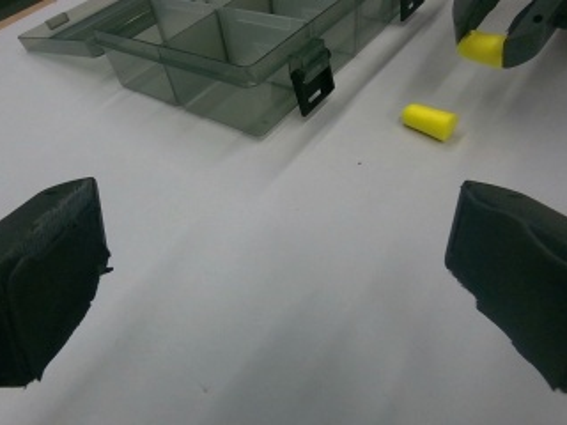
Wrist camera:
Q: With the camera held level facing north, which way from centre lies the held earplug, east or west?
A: east
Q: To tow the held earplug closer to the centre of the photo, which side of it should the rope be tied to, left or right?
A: left
